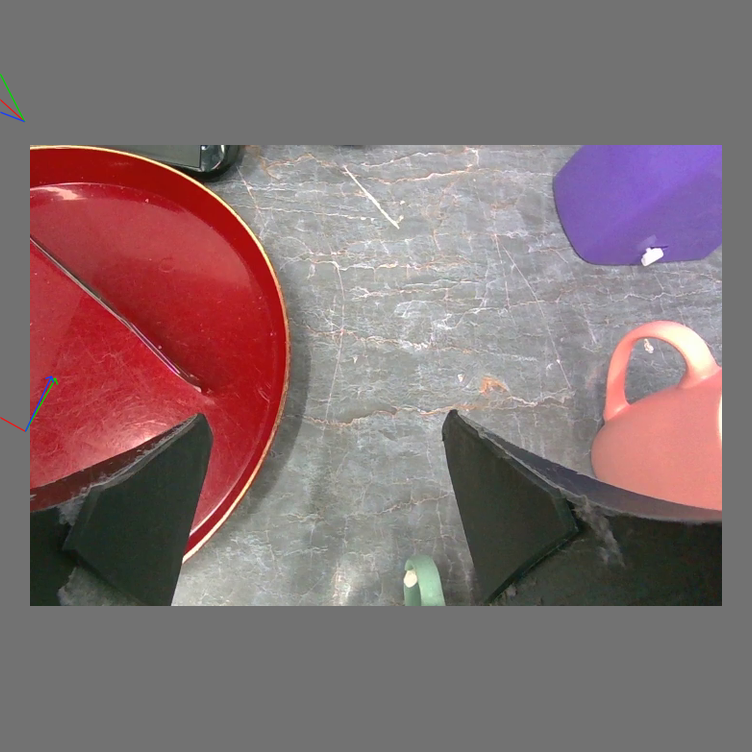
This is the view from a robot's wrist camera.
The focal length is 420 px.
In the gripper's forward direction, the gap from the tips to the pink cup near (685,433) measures 2.0 centimeters.
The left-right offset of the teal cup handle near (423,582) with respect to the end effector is 4.6 centimeters to the right.
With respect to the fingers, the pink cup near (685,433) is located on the right.
